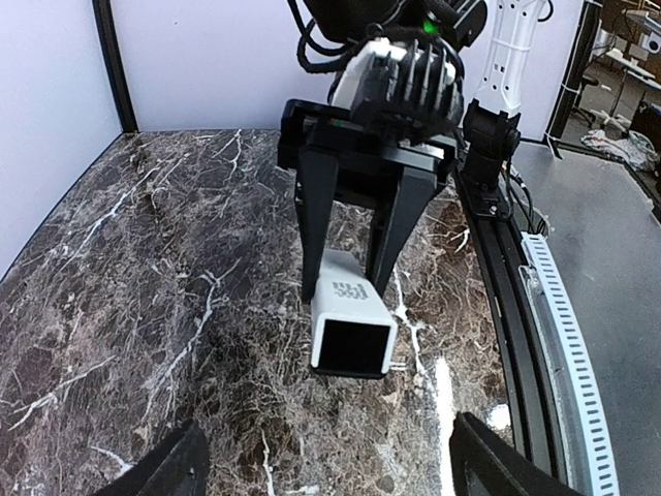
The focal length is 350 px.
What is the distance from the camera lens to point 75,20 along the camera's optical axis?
0.494m

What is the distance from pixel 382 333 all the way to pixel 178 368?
28.5 cm

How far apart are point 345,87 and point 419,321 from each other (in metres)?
0.286

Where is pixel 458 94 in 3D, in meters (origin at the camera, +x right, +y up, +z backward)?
(0.046, 0.053, -0.107)

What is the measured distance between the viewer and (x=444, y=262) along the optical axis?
439 mm

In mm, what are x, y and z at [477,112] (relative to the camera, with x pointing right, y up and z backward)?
(229, 202, -461)

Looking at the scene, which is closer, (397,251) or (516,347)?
(397,251)

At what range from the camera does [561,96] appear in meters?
0.607

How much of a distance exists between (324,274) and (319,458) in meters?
0.196

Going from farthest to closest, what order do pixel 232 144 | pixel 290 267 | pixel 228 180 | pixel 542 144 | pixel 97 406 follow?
pixel 542 144 > pixel 232 144 > pixel 228 180 > pixel 290 267 > pixel 97 406

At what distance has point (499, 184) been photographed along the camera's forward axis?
554 millimetres

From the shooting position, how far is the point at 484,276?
0.425m

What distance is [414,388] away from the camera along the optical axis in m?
0.324

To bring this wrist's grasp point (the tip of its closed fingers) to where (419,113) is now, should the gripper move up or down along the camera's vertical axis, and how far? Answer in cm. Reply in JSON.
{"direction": "up", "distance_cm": 9.9}

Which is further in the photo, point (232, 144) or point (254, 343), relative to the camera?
point (232, 144)

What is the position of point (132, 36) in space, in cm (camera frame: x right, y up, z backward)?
(-42.3, 47.5, -61.4)

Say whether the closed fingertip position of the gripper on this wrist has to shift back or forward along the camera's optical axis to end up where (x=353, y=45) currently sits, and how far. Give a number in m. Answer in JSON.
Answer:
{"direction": "forward", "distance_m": 0.097}

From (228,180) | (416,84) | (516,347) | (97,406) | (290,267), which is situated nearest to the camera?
(416,84)

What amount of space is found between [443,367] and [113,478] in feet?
1.139

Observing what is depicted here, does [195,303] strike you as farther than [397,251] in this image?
Yes

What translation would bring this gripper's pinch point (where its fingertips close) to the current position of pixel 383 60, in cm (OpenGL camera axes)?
(1.8, 11.7, -1.3)

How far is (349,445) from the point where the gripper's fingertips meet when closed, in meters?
0.229

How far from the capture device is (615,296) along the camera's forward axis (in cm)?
39.2

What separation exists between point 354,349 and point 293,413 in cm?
21.8

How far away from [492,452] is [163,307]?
1.279 feet

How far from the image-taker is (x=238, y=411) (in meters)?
0.305

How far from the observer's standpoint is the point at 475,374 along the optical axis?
331 mm
